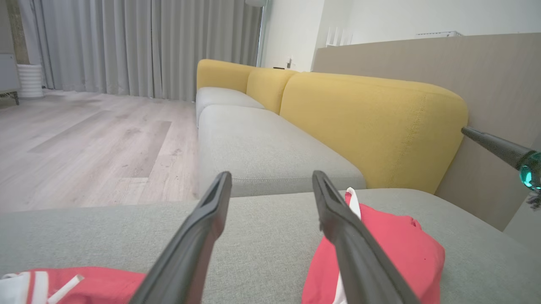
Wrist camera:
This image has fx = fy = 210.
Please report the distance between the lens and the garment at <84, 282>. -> 6.2 inches.
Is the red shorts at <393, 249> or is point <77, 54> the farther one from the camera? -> Point <77, 54>.
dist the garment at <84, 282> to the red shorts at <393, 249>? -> 13.6 inches.
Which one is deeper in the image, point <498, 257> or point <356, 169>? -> Point <356, 169>.
